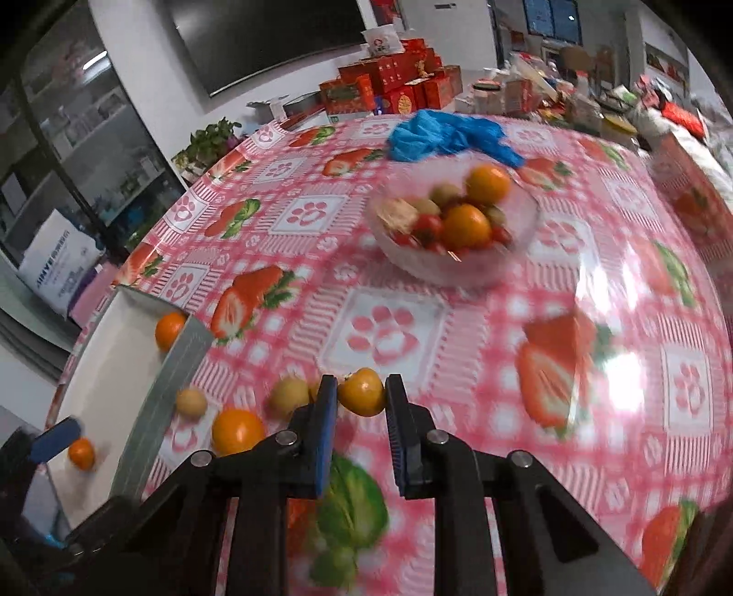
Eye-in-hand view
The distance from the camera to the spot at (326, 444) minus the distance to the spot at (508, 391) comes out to -2.6 in.
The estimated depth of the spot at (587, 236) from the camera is 7.3 in.
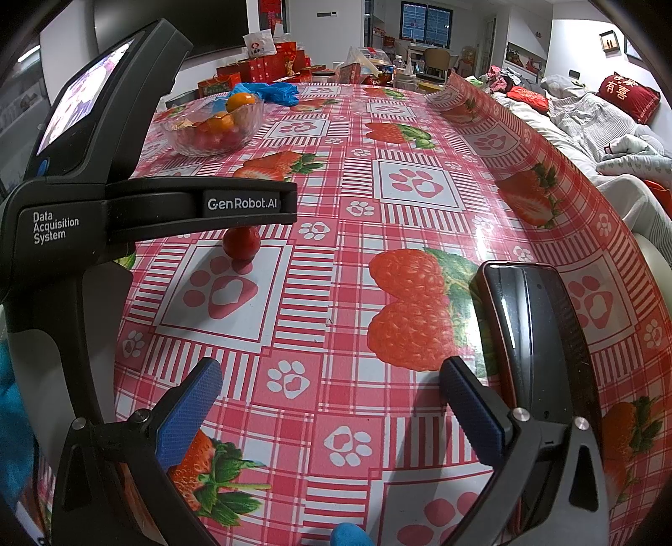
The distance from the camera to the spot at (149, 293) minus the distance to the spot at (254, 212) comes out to 1.6 in.
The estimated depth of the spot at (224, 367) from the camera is 4.5 in.
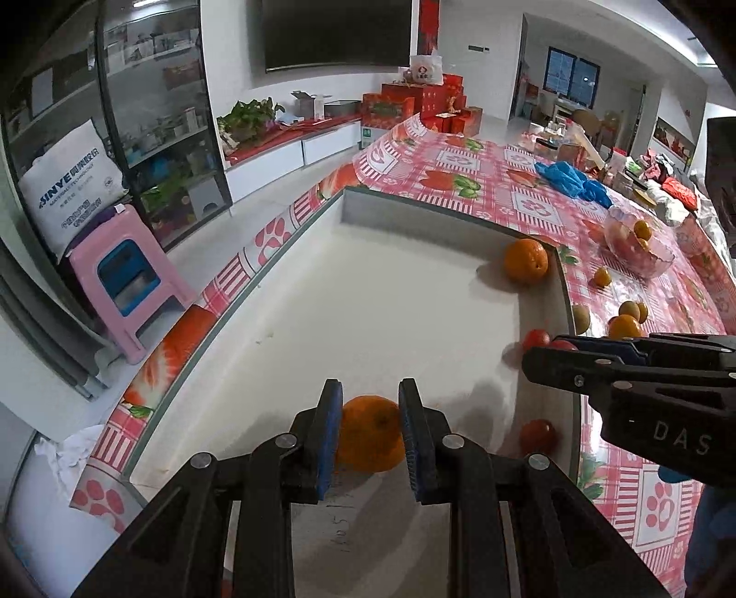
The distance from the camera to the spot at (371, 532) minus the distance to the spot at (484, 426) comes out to -1.5 in.
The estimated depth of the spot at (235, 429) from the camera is 5.6 in.
